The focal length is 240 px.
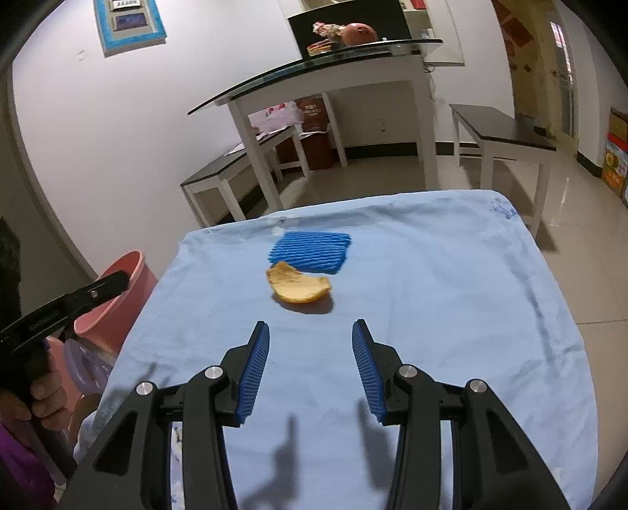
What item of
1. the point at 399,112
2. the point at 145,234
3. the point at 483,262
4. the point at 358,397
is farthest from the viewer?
the point at 399,112

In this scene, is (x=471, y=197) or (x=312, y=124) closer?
(x=471, y=197)

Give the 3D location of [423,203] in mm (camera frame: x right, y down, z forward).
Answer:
(136, -77, 268)

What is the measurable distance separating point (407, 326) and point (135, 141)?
128.4 cm

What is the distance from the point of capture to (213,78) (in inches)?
44.51

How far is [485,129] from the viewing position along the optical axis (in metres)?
0.60

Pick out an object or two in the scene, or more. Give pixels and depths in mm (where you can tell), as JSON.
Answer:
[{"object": "cloth", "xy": [432, 298], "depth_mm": 191}, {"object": "pink bin", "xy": [118, 298]}, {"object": "blue foam net", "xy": [310, 251]}, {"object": "orange peel", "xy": [299, 288], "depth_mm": 238}]

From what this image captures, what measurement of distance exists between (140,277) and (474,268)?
47.8 centimetres

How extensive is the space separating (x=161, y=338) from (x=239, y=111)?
0.76 m

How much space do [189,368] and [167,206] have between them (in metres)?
1.12

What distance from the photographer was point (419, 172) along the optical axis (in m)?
1.40

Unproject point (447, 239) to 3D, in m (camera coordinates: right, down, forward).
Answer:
(0.145, -0.029, 0.231)

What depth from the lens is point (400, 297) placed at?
8.04 inches

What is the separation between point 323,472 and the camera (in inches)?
4.51

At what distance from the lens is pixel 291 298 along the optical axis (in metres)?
0.23

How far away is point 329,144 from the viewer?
1.74 metres

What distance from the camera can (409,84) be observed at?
1.25m

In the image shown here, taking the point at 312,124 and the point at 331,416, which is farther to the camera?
the point at 312,124
